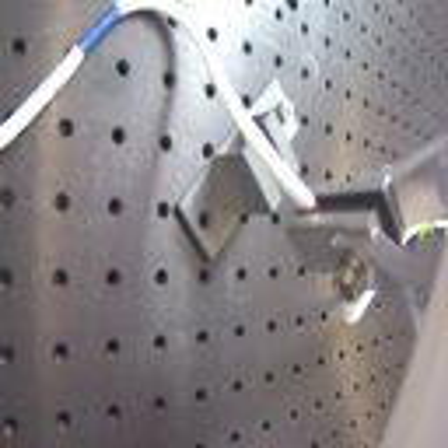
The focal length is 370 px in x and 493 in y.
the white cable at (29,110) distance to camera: 13.5 centimetres
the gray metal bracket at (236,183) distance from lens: 18.9 centimetres
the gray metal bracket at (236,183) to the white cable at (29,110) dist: 10.4 centimetres
